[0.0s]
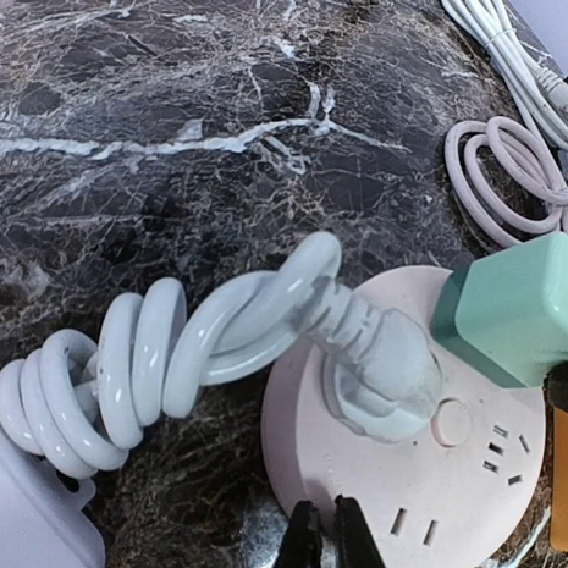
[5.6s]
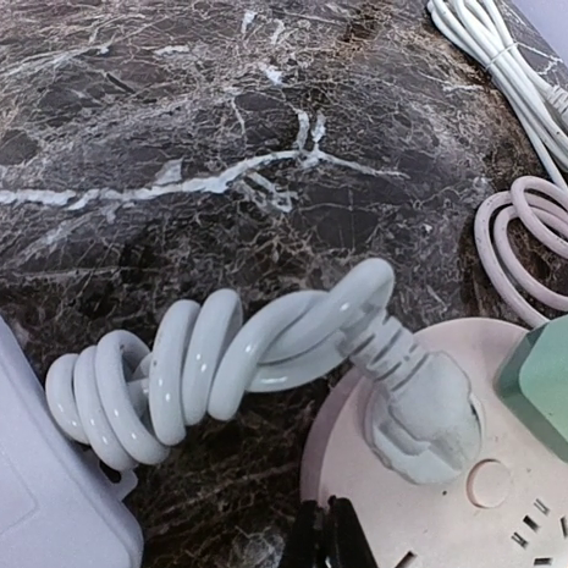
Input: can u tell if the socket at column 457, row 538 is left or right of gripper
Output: Right for the socket at column 457, row 538.
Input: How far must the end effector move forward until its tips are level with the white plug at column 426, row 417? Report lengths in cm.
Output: The white plug at column 426, row 417: 0.6 cm.
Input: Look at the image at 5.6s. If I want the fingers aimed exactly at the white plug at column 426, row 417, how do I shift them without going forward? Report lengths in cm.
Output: Jog 2.0 cm right and 2.7 cm up.
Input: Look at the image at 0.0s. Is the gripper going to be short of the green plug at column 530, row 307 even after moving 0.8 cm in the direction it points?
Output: Yes.
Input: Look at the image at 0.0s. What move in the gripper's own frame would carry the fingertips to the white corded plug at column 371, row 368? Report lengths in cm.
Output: 0.8 cm right, 3.7 cm up and 1.1 cm forward from the fingertips.
